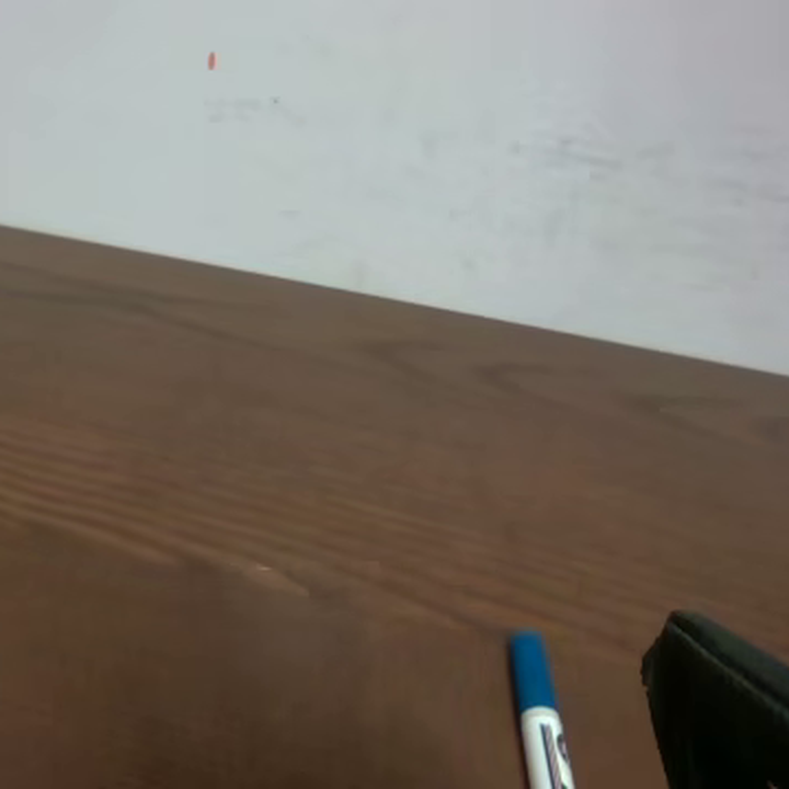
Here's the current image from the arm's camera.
<question>What is the Euclidean distance from the gripper fingertips to the blue marker, in centimetres?</question>
<answer>Approx. 20.9 cm</answer>
